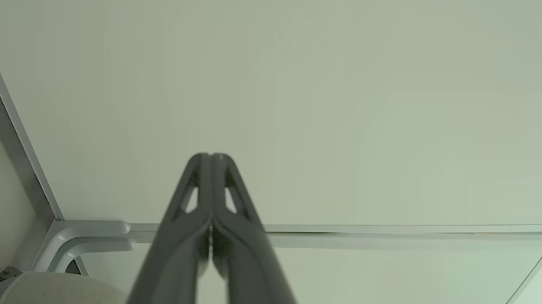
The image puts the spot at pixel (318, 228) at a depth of 0.824 metres.
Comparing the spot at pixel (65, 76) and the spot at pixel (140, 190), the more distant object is the spot at pixel (140, 190).
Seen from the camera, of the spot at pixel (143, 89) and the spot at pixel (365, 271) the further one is the spot at pixel (365, 271).
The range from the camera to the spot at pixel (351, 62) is 0.661 metres.
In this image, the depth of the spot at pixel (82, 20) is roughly 0.565 metres.
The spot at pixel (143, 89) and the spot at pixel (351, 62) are 0.362 metres apart.
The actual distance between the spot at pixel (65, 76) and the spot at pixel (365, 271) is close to 0.748 metres.
